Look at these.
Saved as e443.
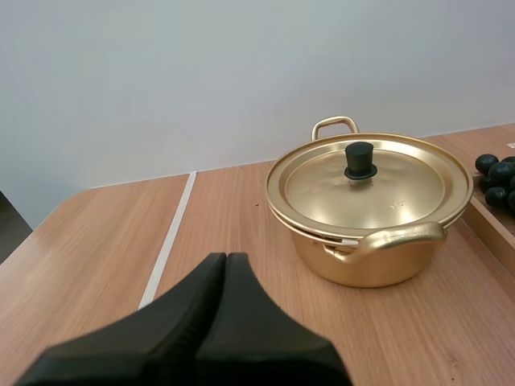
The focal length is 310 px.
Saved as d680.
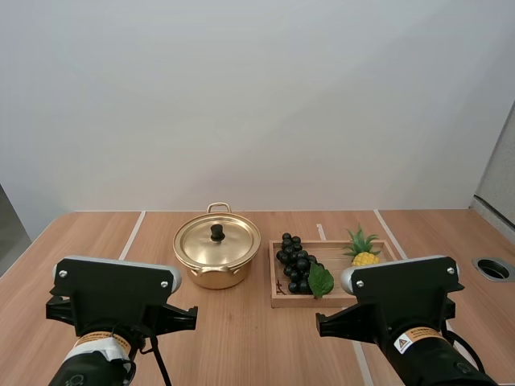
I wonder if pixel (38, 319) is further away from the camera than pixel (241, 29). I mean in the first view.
No
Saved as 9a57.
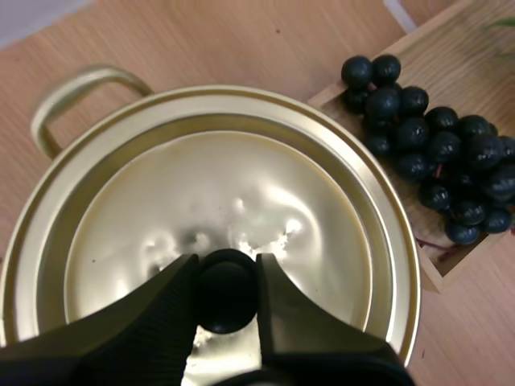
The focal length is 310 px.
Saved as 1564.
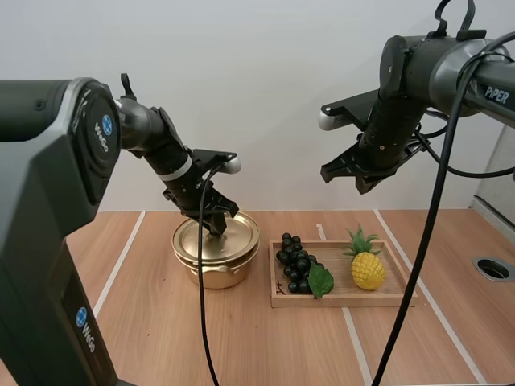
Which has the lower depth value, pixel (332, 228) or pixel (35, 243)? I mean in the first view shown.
Pixel (332, 228)
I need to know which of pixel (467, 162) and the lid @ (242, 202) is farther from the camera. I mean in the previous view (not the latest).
Pixel (467, 162)
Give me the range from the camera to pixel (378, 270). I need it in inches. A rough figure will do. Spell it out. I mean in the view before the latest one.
Six inches
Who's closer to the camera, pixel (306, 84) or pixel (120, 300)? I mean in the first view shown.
Pixel (120, 300)
